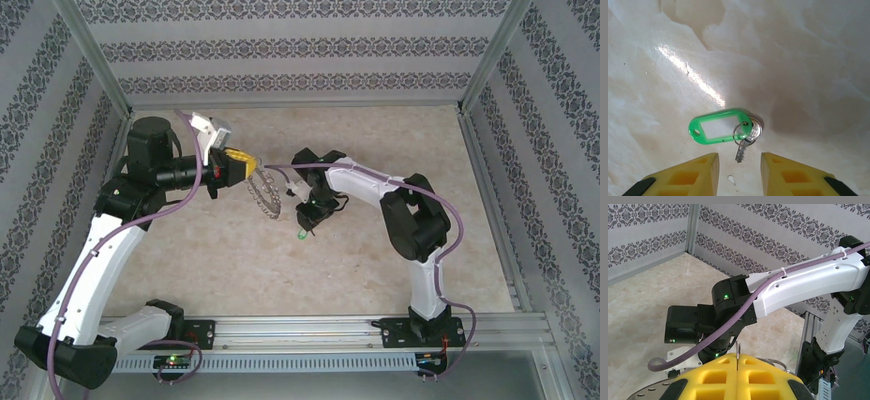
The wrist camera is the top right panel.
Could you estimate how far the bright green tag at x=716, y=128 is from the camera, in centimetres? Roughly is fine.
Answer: About 12 cm.
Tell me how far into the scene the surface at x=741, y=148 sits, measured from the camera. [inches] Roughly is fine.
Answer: About 5 in.
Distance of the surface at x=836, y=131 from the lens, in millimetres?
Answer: About 99 mm.
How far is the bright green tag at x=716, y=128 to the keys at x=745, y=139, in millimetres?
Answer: About 22 mm.
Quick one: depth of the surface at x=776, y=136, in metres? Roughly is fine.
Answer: About 0.11 m.
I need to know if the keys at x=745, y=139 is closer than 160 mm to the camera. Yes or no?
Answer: Yes.
